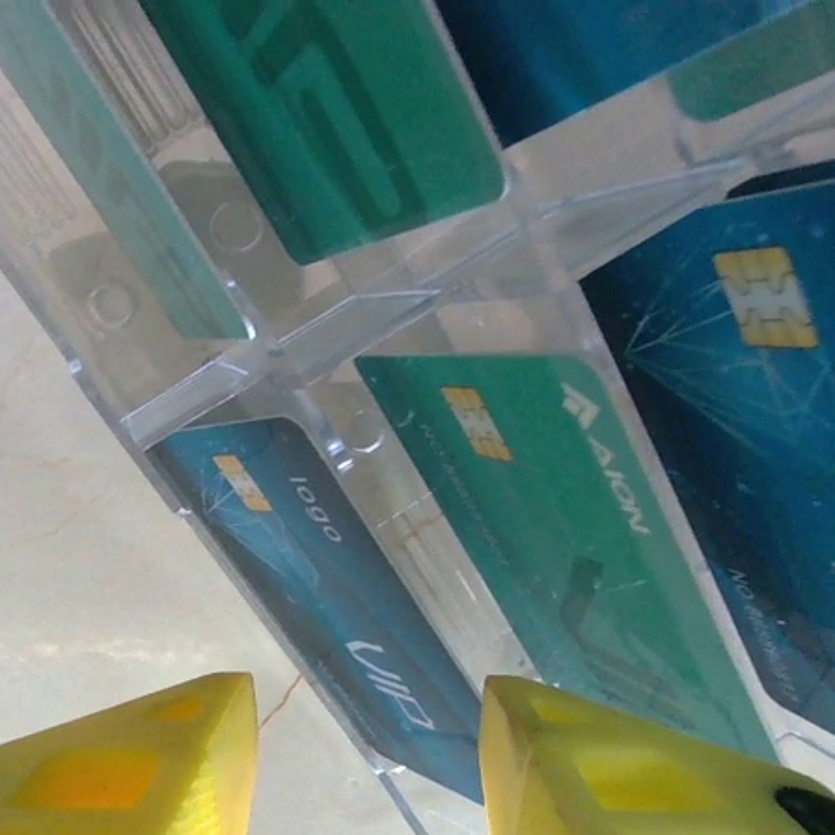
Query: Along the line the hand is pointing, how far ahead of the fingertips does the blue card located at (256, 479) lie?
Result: That'd be 0.029 m.
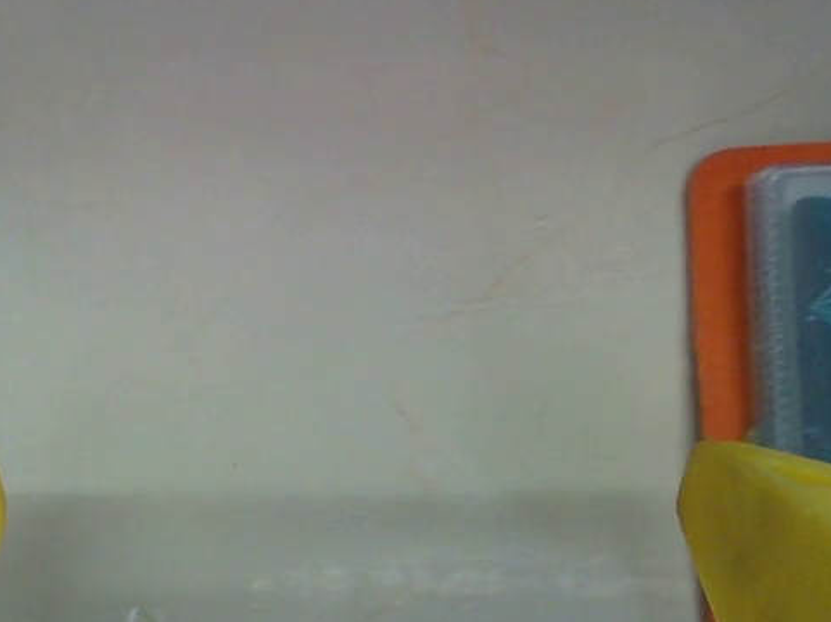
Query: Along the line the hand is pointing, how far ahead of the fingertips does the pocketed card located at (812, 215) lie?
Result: That'd be 0.038 m.
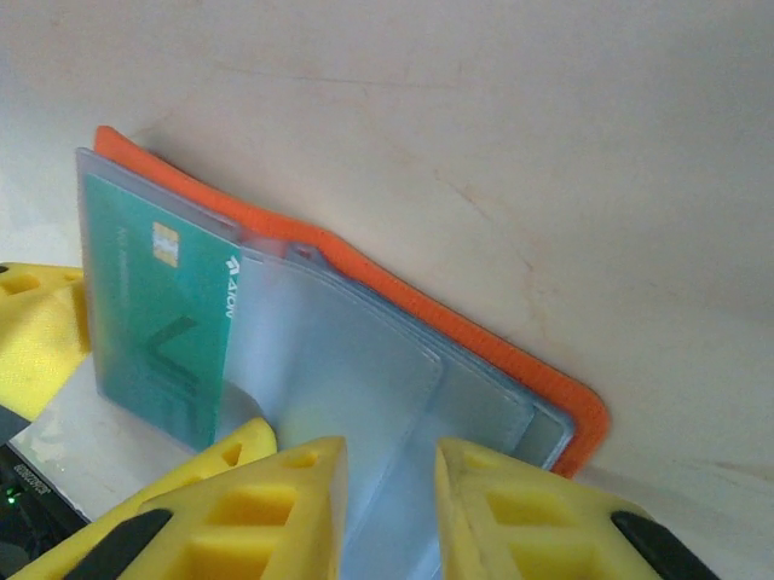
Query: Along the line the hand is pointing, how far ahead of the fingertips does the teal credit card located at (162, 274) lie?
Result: That'd be 0.046 m.
